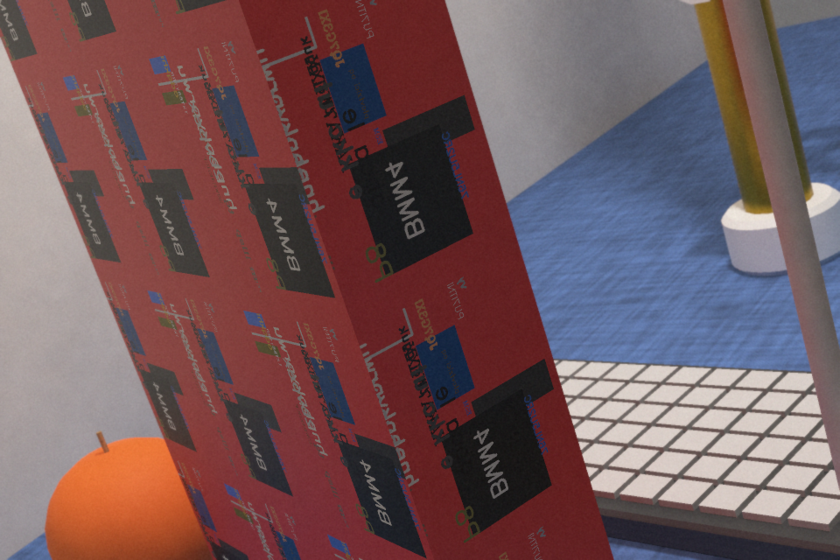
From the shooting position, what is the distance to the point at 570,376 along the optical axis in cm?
63.6

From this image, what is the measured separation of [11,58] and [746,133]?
16.97 inches

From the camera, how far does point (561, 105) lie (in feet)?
3.838

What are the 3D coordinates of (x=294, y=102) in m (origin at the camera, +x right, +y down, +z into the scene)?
(-0.030, -0.042, 0.293)

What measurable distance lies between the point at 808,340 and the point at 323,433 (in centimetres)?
15.5

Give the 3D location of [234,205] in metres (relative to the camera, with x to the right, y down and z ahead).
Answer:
(-0.050, -0.020, 0.333)

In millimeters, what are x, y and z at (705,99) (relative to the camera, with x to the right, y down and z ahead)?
(286, -181, 1232)

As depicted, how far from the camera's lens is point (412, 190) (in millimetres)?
313

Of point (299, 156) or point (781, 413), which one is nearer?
point (299, 156)

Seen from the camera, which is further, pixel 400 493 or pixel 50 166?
pixel 50 166

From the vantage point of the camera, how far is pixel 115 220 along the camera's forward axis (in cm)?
42.0

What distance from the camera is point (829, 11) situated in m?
3.640

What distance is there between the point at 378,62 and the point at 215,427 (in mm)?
171

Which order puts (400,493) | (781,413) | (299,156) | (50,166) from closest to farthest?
(299,156)
(400,493)
(781,413)
(50,166)

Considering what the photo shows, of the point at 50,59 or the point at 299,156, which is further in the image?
the point at 50,59

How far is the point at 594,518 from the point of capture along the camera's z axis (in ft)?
1.166

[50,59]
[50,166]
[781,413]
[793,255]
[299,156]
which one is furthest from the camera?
[50,166]

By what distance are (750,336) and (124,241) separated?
0.364 m

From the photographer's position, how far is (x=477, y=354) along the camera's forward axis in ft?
1.076

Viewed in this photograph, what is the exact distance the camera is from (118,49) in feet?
1.162

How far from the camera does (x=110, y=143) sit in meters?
0.392

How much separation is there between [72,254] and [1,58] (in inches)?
4.69

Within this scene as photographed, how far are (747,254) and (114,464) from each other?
0.387 meters
